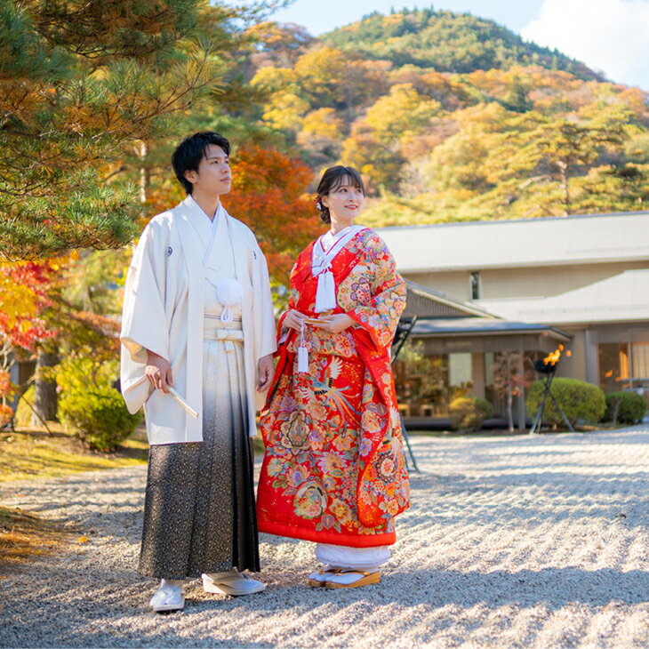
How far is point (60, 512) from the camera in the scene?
6.18 metres

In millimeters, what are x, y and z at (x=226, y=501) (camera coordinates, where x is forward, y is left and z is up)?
(3465, 422, -763)

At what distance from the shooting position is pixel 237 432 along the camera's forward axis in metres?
3.58

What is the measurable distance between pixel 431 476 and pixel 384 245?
16.8 feet

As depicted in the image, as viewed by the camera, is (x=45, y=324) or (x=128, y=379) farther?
(x=45, y=324)

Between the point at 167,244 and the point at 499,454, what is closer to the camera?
the point at 167,244

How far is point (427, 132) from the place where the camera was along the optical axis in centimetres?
4431

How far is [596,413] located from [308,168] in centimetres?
915

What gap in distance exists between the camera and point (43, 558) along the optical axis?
4.48 meters

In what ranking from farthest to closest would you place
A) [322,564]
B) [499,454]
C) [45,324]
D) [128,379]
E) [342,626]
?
[499,454] > [45,324] > [322,564] > [128,379] > [342,626]

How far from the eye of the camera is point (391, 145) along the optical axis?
143 ft

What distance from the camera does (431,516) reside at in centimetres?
586

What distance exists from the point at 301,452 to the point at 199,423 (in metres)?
0.56

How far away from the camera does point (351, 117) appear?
48.0 meters

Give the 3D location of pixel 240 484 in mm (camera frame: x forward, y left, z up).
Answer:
(3549, 370, -703)

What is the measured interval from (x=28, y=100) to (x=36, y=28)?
2.59 ft

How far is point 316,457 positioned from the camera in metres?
3.66

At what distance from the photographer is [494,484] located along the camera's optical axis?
7.84m

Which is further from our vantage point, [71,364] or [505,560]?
[71,364]

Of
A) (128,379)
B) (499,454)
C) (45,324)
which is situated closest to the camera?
(128,379)

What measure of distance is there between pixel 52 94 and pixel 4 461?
6.23 m

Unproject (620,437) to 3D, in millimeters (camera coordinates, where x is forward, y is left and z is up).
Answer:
(13883, -5092, -1953)

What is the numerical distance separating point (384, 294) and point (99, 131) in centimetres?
162
